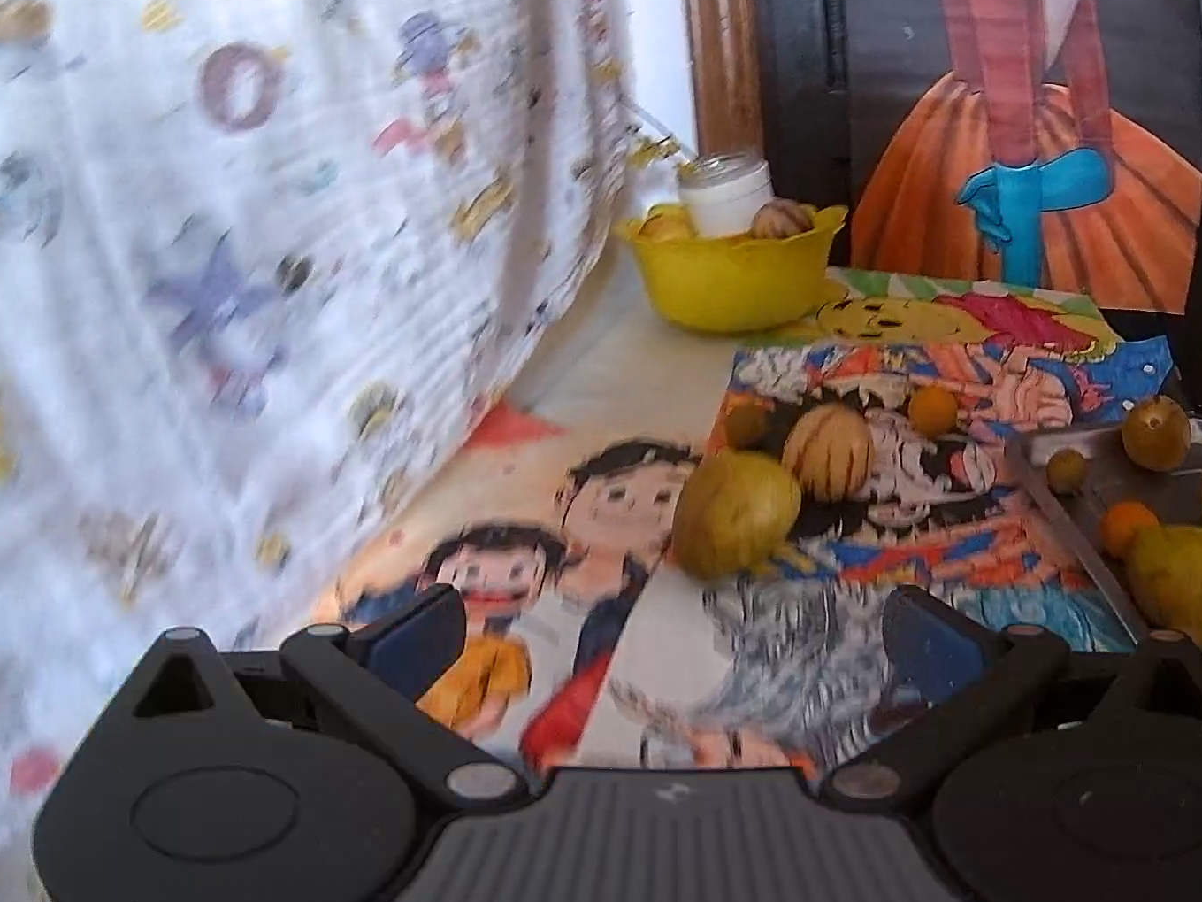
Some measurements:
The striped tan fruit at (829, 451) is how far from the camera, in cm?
33.8
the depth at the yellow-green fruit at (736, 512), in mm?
287
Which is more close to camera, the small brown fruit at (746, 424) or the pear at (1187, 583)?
pear
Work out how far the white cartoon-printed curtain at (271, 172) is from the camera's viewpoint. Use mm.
195
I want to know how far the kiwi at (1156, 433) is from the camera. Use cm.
32.6
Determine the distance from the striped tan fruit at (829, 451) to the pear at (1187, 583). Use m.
0.194
